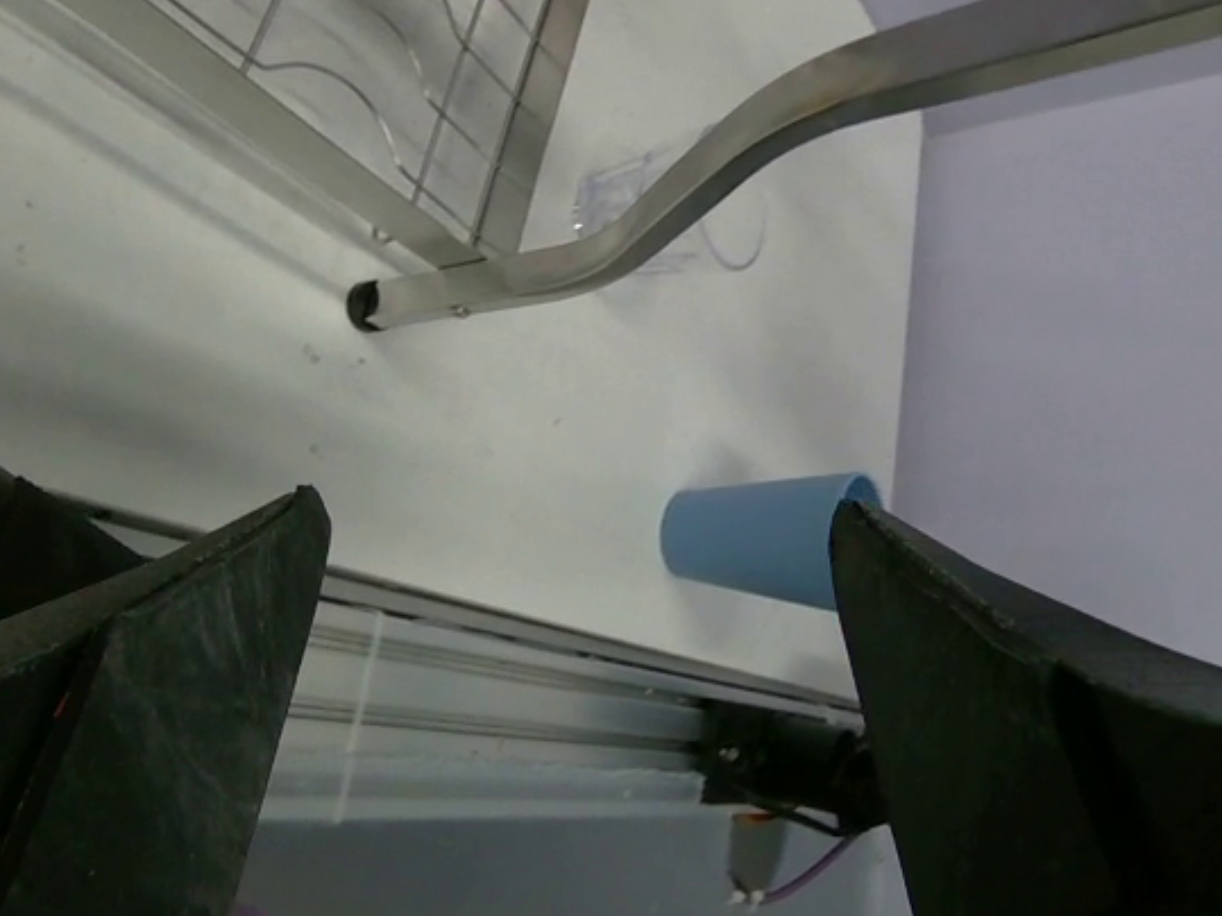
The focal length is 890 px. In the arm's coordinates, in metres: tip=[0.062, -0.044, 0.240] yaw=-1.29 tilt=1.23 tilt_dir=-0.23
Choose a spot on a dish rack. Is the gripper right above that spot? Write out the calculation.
Dish rack: at (255, 48)
Going straight down, the gripper lands at: (17, 490)
Gap right in the image ≈ 0.076 m
Gap up in the image ≈ 0.183 m
Image right, in the arm's axes = (cos(yaw), sin(yaw)) = (cos(-1.29), sin(-1.29)) = (0.277, -0.961)
Image up, in the arm's axes = (-sin(yaw), cos(yaw)) = (0.961, 0.277)
Move = gap right × image right + gap up × image up = 0.076 × (0.277, -0.961) + 0.183 × (0.961, 0.277) = (0.197, -0.022) m
Goal = tip + move = (0.062, -0.044) + (0.197, -0.022) = (0.259, -0.066) m
Length of the move = √(0.197² + (-0.022)²) = 0.198 m
Lined up (within 0.02 m)? 0.198 ≥ 0.02, so no
